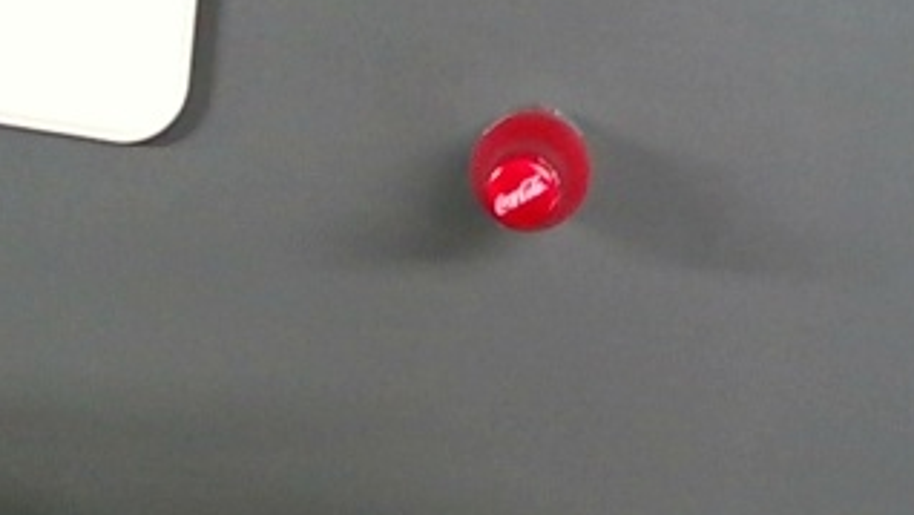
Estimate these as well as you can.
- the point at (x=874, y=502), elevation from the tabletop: 0.0 inches
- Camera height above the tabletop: 22.8 inches
